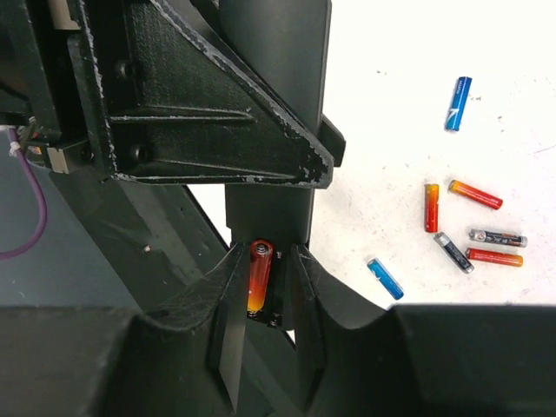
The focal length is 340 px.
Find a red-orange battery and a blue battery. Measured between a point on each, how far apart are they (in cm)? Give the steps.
Red-orange battery: pixel (508, 260), depth ≈ 29.2 cm
Blue battery: pixel (464, 82), depth ≈ 27.6 cm
Gap in the image plane ≈ 15.5 cm
Depth gap = 29.2 − 27.6 = 1.6 cm
Straight-line distance = √(gap in the image plane² + depth gap²) = √(15.5² + 1.6²) = 15.6 cm
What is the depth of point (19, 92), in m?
0.140
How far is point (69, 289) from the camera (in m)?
0.419
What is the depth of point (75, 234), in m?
0.400
